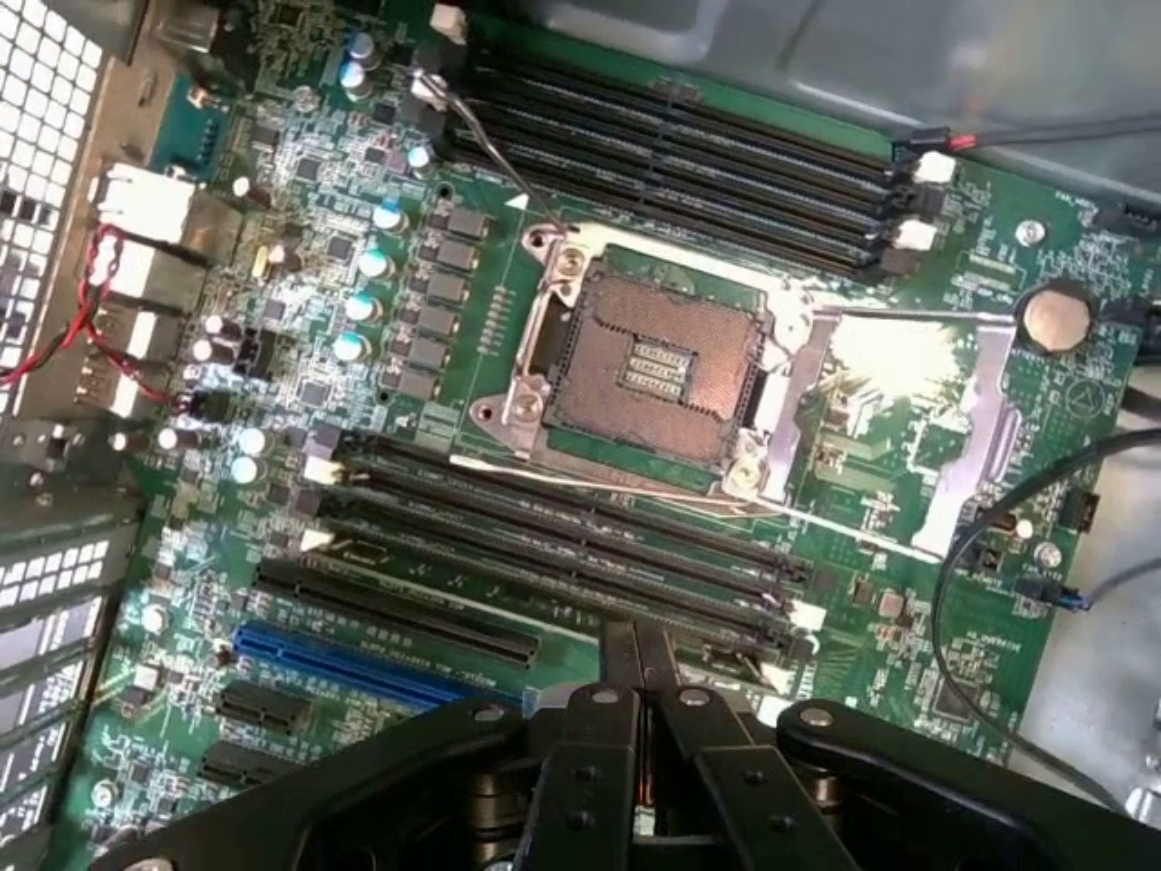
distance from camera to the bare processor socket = 221 mm
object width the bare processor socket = 56 mm
